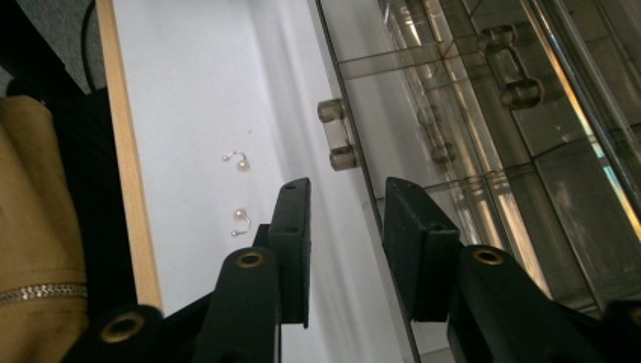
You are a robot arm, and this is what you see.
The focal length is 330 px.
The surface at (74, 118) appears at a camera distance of 28.6 centimetres.
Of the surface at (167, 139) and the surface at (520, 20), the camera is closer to the surface at (520, 20).
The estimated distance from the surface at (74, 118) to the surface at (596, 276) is 36.8 centimetres.
